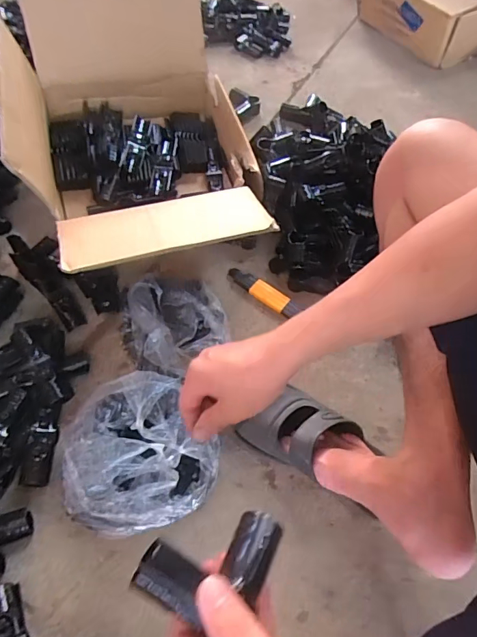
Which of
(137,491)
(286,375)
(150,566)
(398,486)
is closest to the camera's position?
(150,566)

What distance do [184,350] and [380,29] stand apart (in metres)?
1.118

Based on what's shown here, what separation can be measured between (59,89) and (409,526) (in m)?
0.903

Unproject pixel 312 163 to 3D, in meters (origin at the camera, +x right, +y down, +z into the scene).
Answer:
(0.129, -0.270, 0.760)

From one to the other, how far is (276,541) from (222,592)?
6.1 centimetres

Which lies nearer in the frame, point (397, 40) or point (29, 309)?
point (29, 309)

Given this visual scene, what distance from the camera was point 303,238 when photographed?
76.2 cm

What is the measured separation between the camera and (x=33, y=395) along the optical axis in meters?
0.673

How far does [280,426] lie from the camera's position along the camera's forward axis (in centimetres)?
61.7

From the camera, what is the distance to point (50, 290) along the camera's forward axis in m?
0.734

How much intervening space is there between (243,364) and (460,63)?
1.221 meters

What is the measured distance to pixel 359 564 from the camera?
1.906 ft

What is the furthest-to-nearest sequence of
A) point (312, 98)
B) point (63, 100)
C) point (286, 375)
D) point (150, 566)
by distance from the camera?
1. point (312, 98)
2. point (63, 100)
3. point (286, 375)
4. point (150, 566)

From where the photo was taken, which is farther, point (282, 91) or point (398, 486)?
point (282, 91)

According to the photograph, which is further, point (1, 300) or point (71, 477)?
point (1, 300)

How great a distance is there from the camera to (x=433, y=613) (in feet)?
1.804

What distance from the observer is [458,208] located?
0.341m

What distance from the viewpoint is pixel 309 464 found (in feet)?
1.873

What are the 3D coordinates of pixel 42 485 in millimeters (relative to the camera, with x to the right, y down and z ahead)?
(-260, 221, 624)

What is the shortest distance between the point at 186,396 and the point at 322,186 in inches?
18.53

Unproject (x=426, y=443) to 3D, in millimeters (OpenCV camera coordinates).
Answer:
(203, 134, 481)

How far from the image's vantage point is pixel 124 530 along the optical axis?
587 millimetres

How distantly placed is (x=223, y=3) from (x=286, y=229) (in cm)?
89.5
